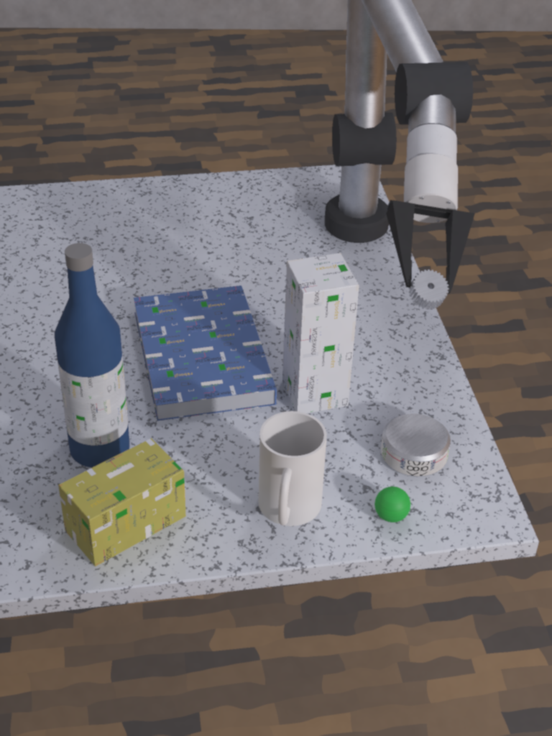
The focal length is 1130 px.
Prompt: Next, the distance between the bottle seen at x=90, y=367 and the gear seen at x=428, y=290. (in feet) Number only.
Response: 1.3

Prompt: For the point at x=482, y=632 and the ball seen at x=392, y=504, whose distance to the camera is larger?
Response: point at x=482, y=632

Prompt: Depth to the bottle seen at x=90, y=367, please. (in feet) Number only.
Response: 4.2

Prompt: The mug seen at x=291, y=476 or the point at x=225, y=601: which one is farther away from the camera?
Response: point at x=225, y=601

